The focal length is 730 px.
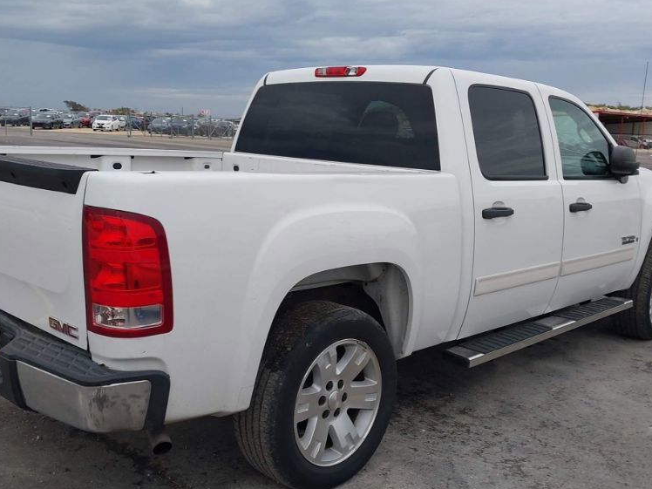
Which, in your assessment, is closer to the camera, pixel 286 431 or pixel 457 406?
pixel 286 431

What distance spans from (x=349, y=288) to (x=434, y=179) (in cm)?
68

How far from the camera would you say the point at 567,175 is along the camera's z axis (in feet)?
15.1

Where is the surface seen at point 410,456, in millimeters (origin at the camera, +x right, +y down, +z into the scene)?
(414, 1044, 3630)

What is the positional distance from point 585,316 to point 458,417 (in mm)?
1220

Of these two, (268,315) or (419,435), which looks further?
(419,435)

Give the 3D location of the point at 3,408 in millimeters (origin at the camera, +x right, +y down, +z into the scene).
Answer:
(-1765, 898, 4009)

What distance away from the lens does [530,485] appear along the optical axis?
3.40m

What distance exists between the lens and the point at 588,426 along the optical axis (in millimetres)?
4106

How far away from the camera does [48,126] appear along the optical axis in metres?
53.9

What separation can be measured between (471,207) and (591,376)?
192 centimetres

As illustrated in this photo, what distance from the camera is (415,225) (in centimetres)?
345

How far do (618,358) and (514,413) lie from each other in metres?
1.52

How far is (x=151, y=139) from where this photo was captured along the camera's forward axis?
44.9m

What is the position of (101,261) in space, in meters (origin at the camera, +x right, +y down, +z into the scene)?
(-0.76, 0.06, 2.49)

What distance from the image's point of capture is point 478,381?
4.75 m

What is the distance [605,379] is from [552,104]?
185 cm

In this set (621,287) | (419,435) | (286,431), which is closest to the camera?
(286,431)

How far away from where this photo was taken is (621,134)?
183ft

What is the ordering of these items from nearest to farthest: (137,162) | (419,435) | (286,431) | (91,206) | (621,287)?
(91,206) < (286,431) < (419,435) < (137,162) < (621,287)

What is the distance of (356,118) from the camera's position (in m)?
4.22

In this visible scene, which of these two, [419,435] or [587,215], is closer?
[419,435]

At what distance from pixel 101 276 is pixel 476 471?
2.03 metres
